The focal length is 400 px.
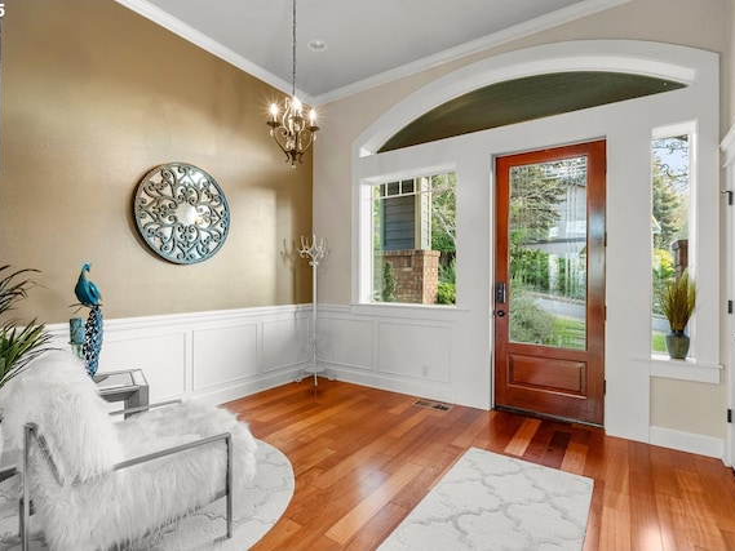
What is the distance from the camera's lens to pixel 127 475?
1609mm

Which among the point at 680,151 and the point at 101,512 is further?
the point at 680,151

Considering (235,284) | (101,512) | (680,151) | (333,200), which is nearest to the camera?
(101,512)

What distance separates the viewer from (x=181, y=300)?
3.62m

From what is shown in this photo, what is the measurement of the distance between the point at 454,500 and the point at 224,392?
253cm

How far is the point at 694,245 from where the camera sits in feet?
10.00

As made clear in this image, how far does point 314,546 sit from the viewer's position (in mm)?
1910

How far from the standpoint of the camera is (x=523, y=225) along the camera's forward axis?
3.80 m

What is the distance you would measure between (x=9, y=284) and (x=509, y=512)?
3447 millimetres

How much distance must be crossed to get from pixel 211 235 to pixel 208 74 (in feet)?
5.22

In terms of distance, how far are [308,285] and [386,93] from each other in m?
2.46

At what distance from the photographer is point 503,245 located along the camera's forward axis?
12.7 feet

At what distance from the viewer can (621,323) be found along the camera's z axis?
127 inches

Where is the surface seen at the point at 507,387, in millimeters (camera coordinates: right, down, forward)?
(1326, 1073, 3833)

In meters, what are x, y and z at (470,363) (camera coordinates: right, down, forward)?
(1.01, 0.86, 3.92)

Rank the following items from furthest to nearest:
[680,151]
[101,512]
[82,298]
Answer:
[680,151]
[82,298]
[101,512]

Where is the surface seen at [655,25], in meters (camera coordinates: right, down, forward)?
(2.23, -1.94, 3.14)

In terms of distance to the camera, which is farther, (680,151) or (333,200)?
(333,200)

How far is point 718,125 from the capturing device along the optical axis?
290 cm

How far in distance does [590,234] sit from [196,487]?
3.43 m

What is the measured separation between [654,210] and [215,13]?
13.2 feet

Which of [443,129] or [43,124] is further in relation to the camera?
[443,129]

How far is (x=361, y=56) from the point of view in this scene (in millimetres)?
4113
